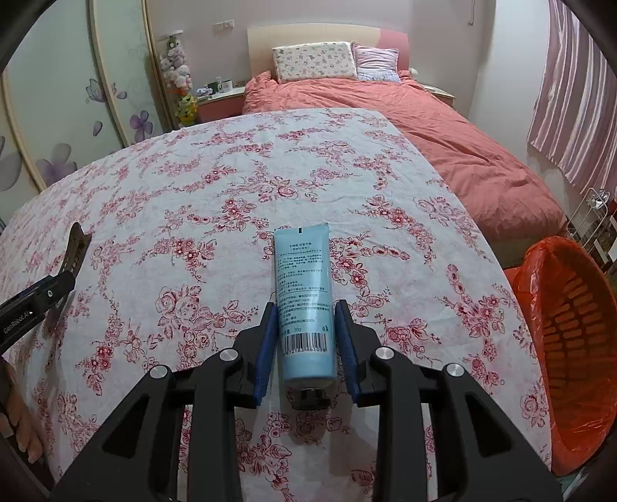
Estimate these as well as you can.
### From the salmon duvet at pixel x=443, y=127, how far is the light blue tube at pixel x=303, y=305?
50.4 inches

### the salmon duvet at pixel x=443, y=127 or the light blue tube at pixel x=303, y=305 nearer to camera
the light blue tube

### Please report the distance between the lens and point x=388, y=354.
2.9 inches

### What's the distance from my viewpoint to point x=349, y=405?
3.8 inches

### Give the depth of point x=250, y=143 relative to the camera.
10.4 inches

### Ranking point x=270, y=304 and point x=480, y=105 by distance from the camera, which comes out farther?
point x=480, y=105

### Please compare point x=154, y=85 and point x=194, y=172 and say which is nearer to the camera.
point x=194, y=172

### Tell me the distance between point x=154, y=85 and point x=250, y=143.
83.6 inches

